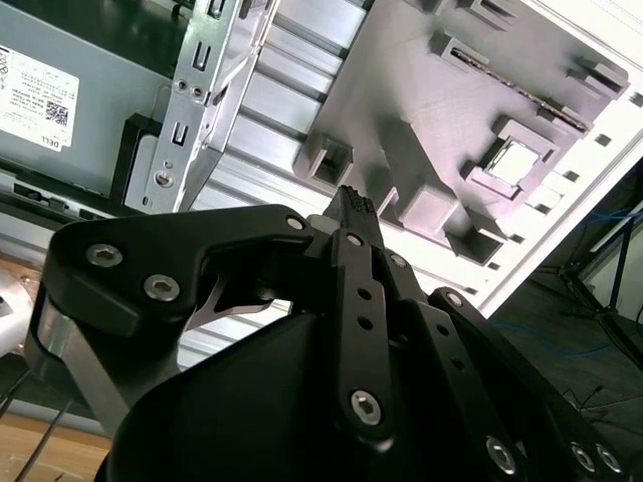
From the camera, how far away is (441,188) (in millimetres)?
235

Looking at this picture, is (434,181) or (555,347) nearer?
(434,181)

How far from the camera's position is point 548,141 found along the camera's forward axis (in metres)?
0.344

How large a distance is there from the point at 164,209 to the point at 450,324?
164 millimetres

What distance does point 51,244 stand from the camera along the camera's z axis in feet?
0.238

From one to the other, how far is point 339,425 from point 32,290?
51.6 cm

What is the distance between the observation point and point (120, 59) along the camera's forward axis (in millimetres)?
182

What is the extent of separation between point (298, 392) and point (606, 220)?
158.5cm

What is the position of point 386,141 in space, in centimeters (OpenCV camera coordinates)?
(5.9, -8.8, 35.5)

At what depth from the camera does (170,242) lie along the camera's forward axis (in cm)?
8.6

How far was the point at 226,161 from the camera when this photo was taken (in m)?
0.378

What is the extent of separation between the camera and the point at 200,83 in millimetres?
174

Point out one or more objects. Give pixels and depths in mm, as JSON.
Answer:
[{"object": "cpu", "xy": [515, 161], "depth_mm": 353}, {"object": "fixture plate", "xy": [422, 59], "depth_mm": 322}]

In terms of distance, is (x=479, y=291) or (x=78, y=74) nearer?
(x=78, y=74)

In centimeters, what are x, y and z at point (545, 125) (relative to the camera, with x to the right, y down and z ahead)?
(19.7, -10.0, 34.7)

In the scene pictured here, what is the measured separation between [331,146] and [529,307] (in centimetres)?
153.9

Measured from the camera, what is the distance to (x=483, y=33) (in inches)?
12.18

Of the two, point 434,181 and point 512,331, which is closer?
point 434,181
